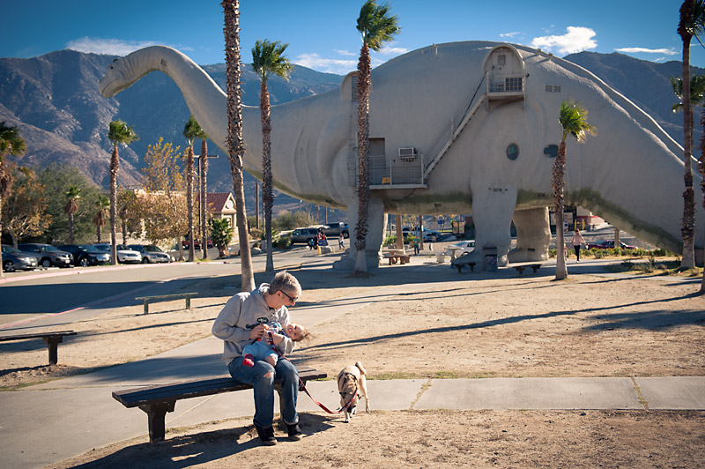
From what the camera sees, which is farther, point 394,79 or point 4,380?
point 394,79

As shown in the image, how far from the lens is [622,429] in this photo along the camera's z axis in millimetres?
5102

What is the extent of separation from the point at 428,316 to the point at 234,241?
62.0 m

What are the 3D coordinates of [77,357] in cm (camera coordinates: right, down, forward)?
(-430, 193, 988)

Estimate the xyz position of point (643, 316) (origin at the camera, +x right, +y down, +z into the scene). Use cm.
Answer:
(532, 149, 1151)

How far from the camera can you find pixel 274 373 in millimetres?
5430

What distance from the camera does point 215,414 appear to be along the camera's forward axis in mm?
6328

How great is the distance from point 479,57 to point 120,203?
4511 centimetres

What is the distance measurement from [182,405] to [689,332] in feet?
24.6

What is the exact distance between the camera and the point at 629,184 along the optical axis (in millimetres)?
21875

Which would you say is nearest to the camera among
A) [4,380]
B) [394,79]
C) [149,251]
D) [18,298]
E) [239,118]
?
[4,380]

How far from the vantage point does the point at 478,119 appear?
909 inches

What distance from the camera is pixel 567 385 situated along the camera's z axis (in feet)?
21.6

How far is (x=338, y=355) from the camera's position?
29.1ft

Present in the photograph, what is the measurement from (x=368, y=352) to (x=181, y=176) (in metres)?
46.1

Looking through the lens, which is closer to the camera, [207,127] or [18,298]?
[18,298]

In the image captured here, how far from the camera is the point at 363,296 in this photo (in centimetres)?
1672

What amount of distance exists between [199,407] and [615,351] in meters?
5.50

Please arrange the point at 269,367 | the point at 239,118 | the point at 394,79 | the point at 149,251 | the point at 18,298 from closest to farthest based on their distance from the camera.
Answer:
the point at 269,367, the point at 239,118, the point at 18,298, the point at 394,79, the point at 149,251

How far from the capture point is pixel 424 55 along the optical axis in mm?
24047

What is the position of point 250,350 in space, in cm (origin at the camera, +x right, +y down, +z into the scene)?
(-89, 102, 553)

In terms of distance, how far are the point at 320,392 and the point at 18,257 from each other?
35626 mm
